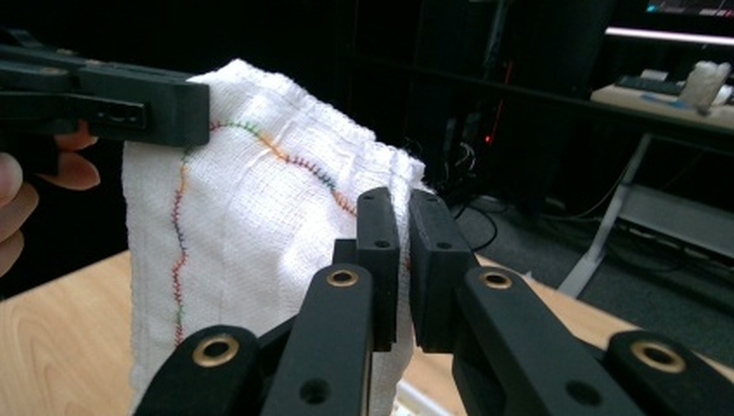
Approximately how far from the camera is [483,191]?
2.09 m

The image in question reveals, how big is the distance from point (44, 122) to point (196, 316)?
86 millimetres

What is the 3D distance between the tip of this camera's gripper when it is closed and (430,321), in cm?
3.7

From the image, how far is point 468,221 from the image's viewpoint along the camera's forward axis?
6.081 feet

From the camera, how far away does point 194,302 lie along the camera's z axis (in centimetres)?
14.7

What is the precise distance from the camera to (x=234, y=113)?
14.8cm

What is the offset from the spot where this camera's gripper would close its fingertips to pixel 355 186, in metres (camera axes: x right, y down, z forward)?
(-0.013, -0.014, 0.024)

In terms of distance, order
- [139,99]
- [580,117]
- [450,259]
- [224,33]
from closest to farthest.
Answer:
[450,259] < [139,99] < [580,117] < [224,33]

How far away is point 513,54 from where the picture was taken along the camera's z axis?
1.82 meters

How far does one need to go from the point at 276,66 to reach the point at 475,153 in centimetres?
110.9

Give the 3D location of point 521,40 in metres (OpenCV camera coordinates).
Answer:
(0.738, -0.792, 1.777)

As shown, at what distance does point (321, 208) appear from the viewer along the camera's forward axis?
0.435 feet

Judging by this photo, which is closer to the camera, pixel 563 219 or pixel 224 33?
pixel 224 33

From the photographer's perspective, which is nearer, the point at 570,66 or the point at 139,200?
the point at 139,200

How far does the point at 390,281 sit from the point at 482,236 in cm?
174.1

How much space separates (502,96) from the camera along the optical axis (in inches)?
42.64

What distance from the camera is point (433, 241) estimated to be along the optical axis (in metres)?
0.08

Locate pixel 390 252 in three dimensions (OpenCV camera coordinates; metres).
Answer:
(0.005, 0.009, 0.078)

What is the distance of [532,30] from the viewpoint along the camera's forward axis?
5.593ft

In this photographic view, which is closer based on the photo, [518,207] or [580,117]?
[580,117]

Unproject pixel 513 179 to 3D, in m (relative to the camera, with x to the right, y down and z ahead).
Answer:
(0.712, -0.137, 1.823)

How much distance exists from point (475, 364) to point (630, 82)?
4.698ft

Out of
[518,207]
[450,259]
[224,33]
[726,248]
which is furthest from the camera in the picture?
[518,207]

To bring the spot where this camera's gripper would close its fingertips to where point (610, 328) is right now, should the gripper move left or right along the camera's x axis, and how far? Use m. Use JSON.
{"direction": "right", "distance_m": 0.277}

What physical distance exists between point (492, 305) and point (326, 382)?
3.1cm

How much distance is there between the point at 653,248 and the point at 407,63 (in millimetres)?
1420

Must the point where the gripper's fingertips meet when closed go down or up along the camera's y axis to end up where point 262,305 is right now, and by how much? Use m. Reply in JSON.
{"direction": "down", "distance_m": 0.028}
